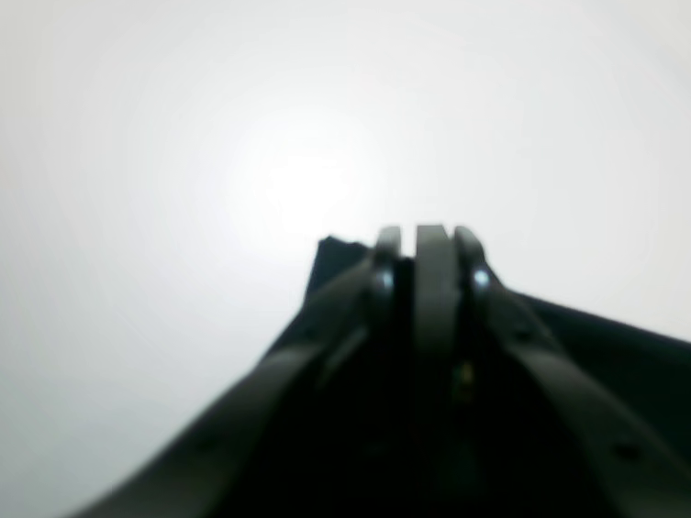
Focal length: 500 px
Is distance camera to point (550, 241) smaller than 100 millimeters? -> No
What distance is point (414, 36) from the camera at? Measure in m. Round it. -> Around 0.25 meters
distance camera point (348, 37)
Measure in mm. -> Around 246 millimeters
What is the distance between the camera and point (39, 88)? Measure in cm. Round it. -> Around 22 centimeters
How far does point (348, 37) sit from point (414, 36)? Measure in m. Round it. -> Around 0.03 meters
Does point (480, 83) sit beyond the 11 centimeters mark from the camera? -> Yes
